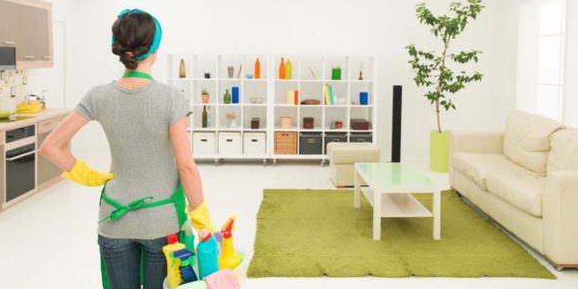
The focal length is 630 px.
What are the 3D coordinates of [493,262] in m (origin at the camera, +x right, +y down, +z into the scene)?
(1.46, 0.85, 4.51)

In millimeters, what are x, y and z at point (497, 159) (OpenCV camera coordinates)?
(2082, 153, 6299)

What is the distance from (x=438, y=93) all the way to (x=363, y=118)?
145 cm

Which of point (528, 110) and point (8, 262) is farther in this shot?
point (528, 110)

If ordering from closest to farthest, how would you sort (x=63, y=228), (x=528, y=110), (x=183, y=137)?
(x=183, y=137) → (x=63, y=228) → (x=528, y=110)

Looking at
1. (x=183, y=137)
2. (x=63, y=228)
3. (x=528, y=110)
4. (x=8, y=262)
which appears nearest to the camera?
(x=183, y=137)

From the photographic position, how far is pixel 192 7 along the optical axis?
9.28m

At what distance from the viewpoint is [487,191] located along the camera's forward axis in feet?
18.5

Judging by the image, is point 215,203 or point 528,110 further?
point 528,110

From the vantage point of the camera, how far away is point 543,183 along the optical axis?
15.1ft

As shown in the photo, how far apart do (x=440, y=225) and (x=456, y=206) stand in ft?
2.56

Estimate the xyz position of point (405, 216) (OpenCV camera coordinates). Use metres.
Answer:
(0.92, 0.57, 4.98)

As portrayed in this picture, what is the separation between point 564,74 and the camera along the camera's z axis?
7.12m

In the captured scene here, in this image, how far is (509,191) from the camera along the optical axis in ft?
16.4

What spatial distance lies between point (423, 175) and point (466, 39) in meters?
4.38

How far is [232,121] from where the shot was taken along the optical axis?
30.0 ft

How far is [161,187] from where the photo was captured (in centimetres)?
213

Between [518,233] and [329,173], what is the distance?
143 inches

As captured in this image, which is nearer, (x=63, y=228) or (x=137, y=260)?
(x=137, y=260)

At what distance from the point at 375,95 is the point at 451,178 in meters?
2.22

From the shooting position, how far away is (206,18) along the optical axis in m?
9.28

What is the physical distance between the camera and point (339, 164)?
7.35m

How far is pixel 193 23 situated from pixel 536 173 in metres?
5.50
